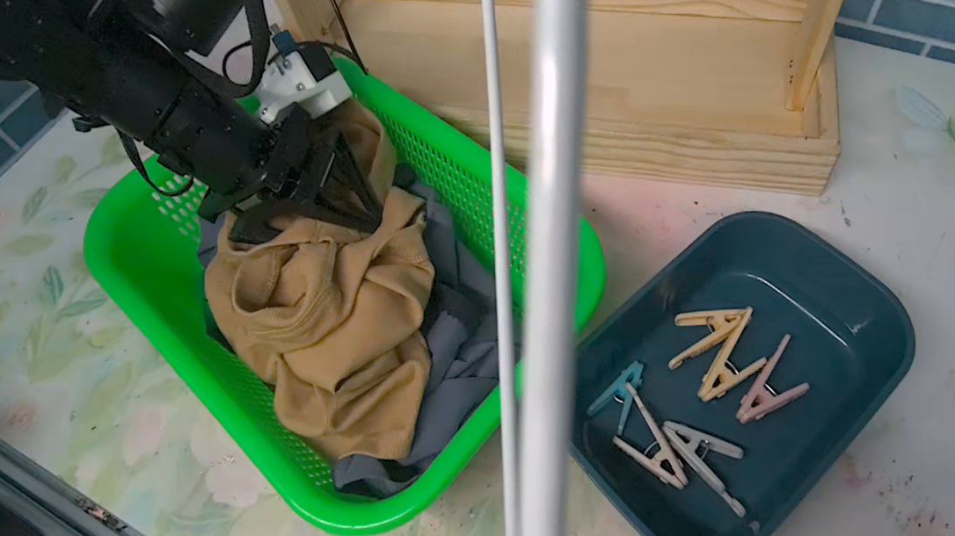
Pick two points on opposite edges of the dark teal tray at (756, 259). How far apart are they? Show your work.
Real span ≈ 24.2 cm
Opposite edges: (619, 507), (839, 251)
Span in the image = √((839 − 619)² + (507 − 251)²) = 338 px
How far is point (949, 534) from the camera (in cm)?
40.5
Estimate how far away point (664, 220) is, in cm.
54.6
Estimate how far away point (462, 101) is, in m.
0.64
